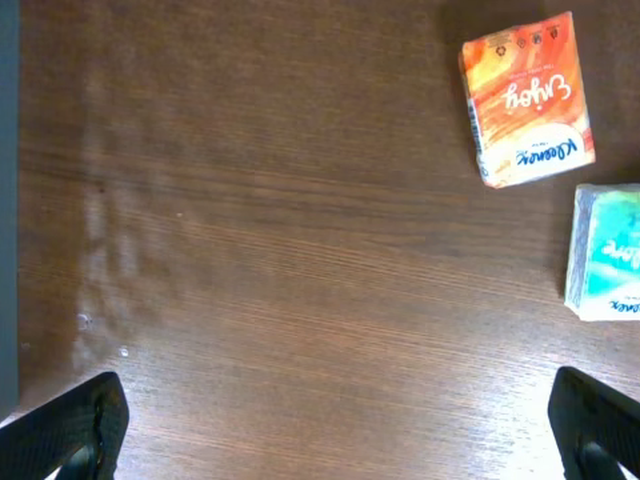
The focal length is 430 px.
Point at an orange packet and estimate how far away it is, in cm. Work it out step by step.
Position in the image: (519, 64)
Endpoints: (513, 27), (540, 177)
Apparent size = √((540 - 513)² + (177 - 27)²) = 152 px
Physical size ≈ 7.5 cm
Distance = focal length · physical size / apparent size = 430 · 7.5 / 152 = 21.2 cm
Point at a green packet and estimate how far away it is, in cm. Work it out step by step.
Position in the image: (631, 218)
Endpoints: (623, 319), (637, 185)
Apparent size = √((637 - 623)² + (319 - 185)²) = 135 px
Physical size ≈ 7.3 cm
Distance = focal length · physical size / apparent size = 430 · 7.3 / 135 = 23.3 cm
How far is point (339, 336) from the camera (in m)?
0.285
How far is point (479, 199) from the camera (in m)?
0.256
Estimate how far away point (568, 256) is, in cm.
26.1
